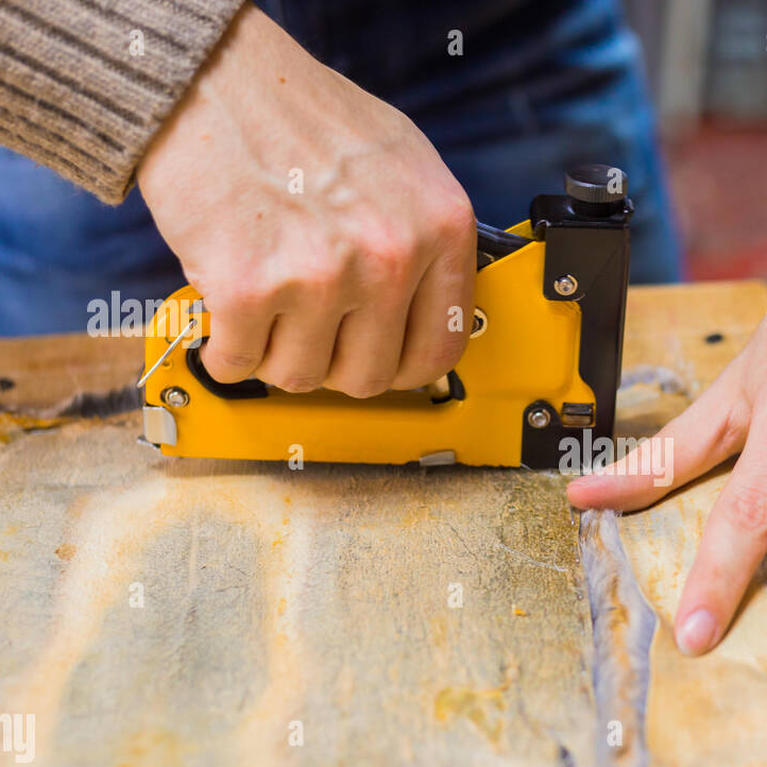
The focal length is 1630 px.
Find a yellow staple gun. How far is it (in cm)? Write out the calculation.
Pixel: (478, 401)
Edge pixels: (147, 442), (624, 306)
Span in pixels = √((624 − 147)² + (442 − 306)²) = 496 px
Actual span ≈ 17.6 cm
Depth = focal length × actual span ÷ span in pixels = 1630 × 17.6 ÷ 496 = 57.8 cm
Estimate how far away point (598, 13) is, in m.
0.732
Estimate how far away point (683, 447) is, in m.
0.582
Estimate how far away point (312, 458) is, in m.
0.596
